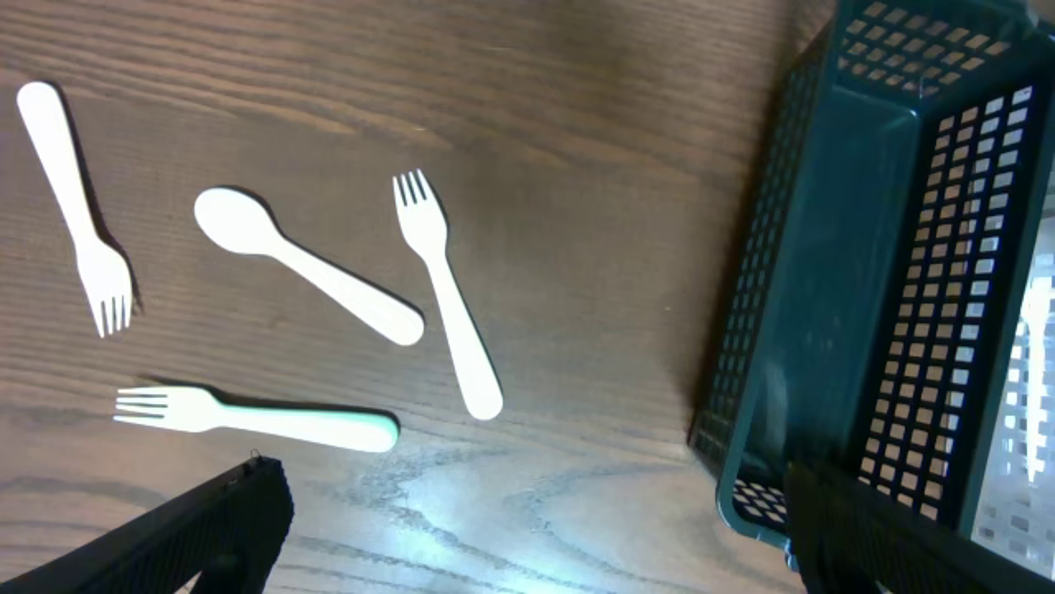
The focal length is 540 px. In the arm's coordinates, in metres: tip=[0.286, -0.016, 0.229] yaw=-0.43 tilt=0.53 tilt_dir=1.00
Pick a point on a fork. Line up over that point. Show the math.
Fork: at (101, 263)
Spot straight below the gripper: (498, 378)
Offset right in the picture ~ -0.240 m
Offset up in the picture ~ 0.068 m
Picture right, in the arm's axes = (cos(yaw), sin(yaw)) = (cos(-0.43), sin(-0.43)) = (0.909, -0.417)
Picture up, in the arm's axes = (-sin(yaw), cos(yaw)) = (0.417, 0.909)
Move = offset right * picture right + offset up * picture up = -0.240 * (0.909, -0.417) + 0.068 * (0.417, 0.909) = (-0.190, 0.162) m
New position = tip + move = (0.286, -0.016) + (-0.190, 0.162) = (0.096, 0.146) m
Length of the move = sqrt((-0.190)**2 + 0.162**2) = 0.250 m
Lined up to begin with (within 0.02 m)? 0.250 >= 0.02, so no
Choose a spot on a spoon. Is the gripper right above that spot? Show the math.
Spoon: at (236, 223)
Spot straight below the gripper: (498, 378)
Offset right in the picture ~ -0.161 m
Offset up in the picture ~ 0.094 m
Picture right, in the arm's axes = (cos(yaw), sin(yaw)) = (cos(-0.43), sin(-0.43)) = (0.909, -0.417)
Picture up, in the arm's axes = (-sin(yaw), cos(yaw)) = (0.417, 0.909)
Move = offset right * picture right + offset up * picture up = -0.161 * (0.909, -0.417) + 0.094 * (0.417, 0.909) = (-0.107, 0.153) m
New position = tip + move = (0.286, -0.016) + (-0.107, 0.153) = (0.179, 0.137) m
Length of the move = sqrt((-0.107)**2 + 0.153**2) = 0.187 m
Lined up (within 0.02 m)? 0.187 >= 0.02, so no
